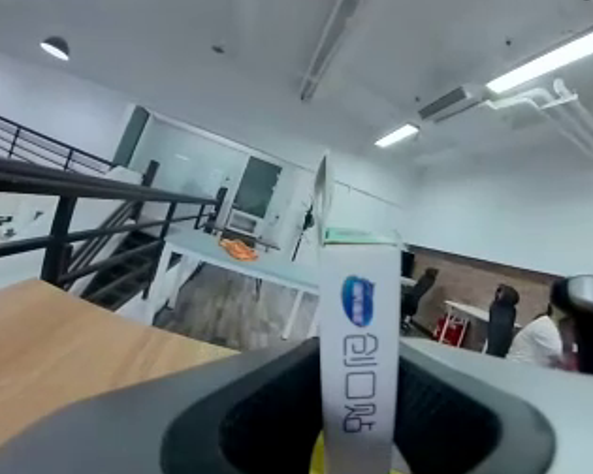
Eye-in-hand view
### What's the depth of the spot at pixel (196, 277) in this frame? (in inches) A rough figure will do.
About 148 in

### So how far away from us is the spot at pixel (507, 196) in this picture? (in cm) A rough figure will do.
About 325 cm

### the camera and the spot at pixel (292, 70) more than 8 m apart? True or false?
False

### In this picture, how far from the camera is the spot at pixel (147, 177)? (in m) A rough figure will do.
About 4.88 m

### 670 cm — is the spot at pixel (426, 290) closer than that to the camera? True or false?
True

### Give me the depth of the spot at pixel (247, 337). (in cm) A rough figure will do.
About 257 cm

